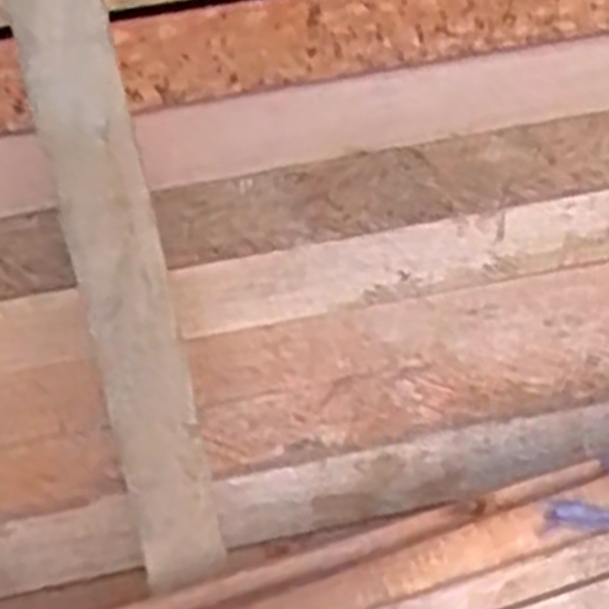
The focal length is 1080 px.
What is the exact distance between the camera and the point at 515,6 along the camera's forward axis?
0.680 m

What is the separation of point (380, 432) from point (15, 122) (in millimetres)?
325

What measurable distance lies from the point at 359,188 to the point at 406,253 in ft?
0.184

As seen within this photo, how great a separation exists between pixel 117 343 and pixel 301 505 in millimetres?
221

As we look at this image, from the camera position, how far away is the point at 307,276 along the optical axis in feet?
2.428

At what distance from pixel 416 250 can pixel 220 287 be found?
5.35 inches

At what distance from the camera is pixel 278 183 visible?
71.7 cm

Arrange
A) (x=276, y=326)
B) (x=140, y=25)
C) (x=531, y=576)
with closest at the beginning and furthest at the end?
(x=531, y=576)
(x=140, y=25)
(x=276, y=326)

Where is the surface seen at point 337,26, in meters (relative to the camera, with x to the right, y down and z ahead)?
(0.021, -0.179, 0.682)

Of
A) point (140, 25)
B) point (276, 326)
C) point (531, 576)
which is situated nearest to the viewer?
point (531, 576)

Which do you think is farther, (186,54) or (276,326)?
(276,326)

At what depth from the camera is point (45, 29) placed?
55.2 cm

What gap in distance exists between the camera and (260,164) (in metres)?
0.712

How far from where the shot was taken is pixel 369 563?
24.22 inches

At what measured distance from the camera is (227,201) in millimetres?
720

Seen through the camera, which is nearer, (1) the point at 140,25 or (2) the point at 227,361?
(1) the point at 140,25

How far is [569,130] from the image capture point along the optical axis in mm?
708

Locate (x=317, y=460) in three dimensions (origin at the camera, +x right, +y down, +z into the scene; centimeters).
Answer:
(1.0, 10.9, 77.5)

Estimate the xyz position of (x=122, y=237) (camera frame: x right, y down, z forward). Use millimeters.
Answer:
(-99, -37, 596)

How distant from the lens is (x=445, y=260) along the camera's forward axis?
0.739 m

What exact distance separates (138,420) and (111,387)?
26 mm

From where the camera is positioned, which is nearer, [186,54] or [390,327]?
[186,54]

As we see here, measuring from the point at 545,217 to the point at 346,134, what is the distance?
151 mm
